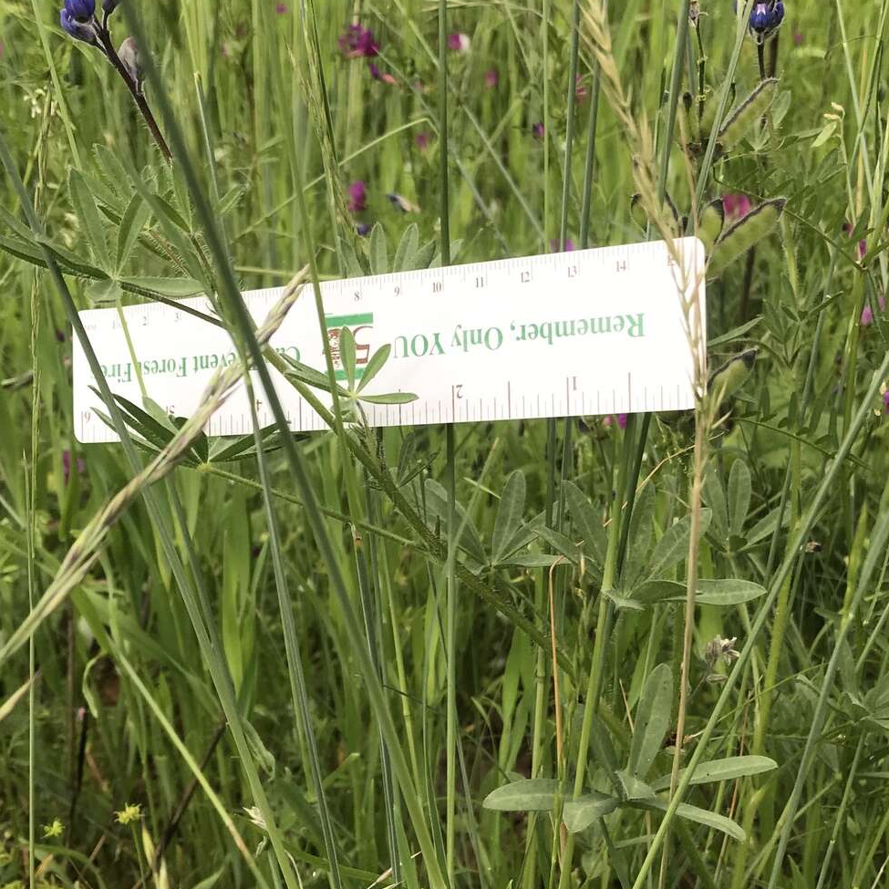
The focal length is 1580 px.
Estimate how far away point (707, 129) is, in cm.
33.8
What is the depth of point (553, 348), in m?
0.34
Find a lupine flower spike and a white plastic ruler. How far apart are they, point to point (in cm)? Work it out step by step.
Lupine flower spike: at (96, 15), depth ≈ 35.4 cm
White plastic ruler: at (432, 345), depth ≈ 35.2 cm
Offset in the image plane ≈ 10.6 cm
Depth offset = 35.4 - 35.2 = 0.2 cm
Total distance = sqrt(offset in the image plane^2 + depth offset^2) = sqrt(10.6^2 + 0.2^2) = 10.6 cm
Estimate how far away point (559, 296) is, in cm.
33.7
